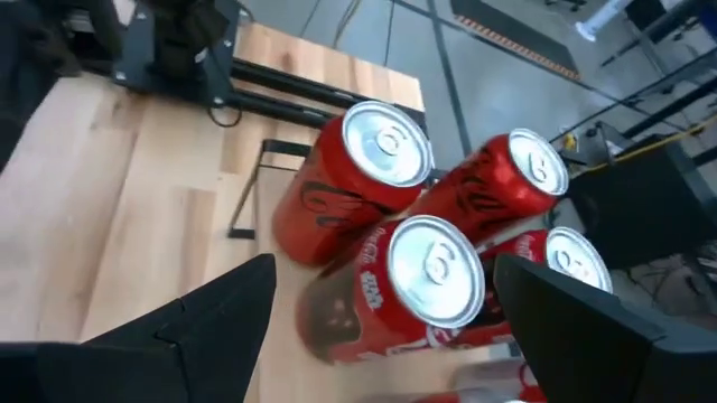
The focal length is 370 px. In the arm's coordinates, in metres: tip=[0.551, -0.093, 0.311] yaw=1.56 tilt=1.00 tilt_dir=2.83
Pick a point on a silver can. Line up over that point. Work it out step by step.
Silver can: pixel (387, 143)
Where the gripper would land: (227, 382)
Offset right in the image: about 0.024 m
Offset up in the image: about 0.087 m
Image right, in the arm's axes = (cos(yaw), sin(yaw)) = (cos(1.56), sin(1.56)) = (0.011, 1.000)
Image up, in the arm's axes = (-sin(yaw), cos(yaw)) = (-1.000, 0.011)
Move = offset right * image right + offset up * image up = 0.024 * (0.011, 1.000) + 0.087 * (-1.000, 0.011) = (-0.087, 0.025) m
Goal = tip + move = (0.551, -0.093) + (-0.087, 0.025) = (0.464, -0.068) m
Distance to move = sqrt((-0.087)^2 + 0.025^2) = 0.091 m
Lined up before the move (within 0.02 m)? 0.091 >= 0.02, so no
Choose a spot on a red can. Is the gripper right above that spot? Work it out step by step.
Red can: pixel (364, 171)
Where the gripper would land: (227, 382)
Offset right in the image: about 0.011 m
Offset up in the image: about 0.066 m
Image right, in the arm's axes = (cos(yaw), sin(yaw)) = (cos(1.56), sin(1.56)) = (0.011, 1.000)
Image up, in the arm's axes = (-sin(yaw), cos(yaw)) = (-1.000, 0.011)
Move = offset right * image right + offset up * image up = 0.011 * (0.011, 1.000) + 0.066 * (-1.000, 0.011) = (-0.066, 0.012) m
Goal = tip + move = (0.551, -0.093) + (-0.066, 0.012) = (0.485, -0.081) m
Distance to move = sqrt((-0.066)^2 + 0.012^2) = 0.067 m
Lined up (within 0.02 m)? 0.067 >= 0.02, so no
